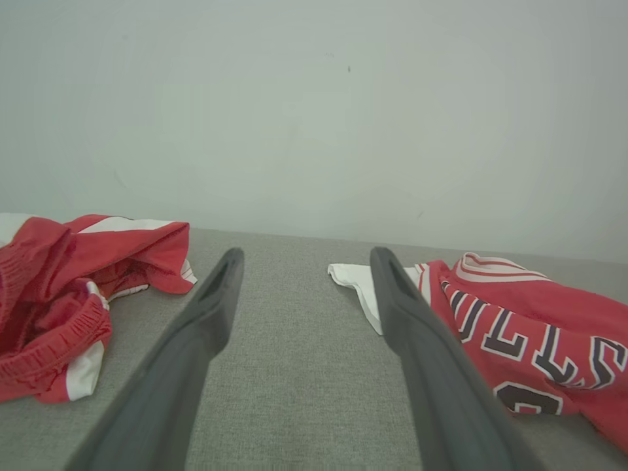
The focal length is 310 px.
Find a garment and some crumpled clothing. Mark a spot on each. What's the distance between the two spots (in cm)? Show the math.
Garment: pixel (545, 333), depth ≈ 21.8 cm
Crumpled clothing: pixel (29, 301), depth ≈ 22.1 cm
Offset across the image ≈ 37.2 cm
Depth offset = 22.1 − 21.8 = 0.3 cm
Straight-line distance = √(offset across the image² + depth offset²) = √(37.2² + 0.3²) = 37.2 cm
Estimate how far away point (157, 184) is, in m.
0.58
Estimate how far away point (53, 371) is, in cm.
19.5
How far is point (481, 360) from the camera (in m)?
0.23
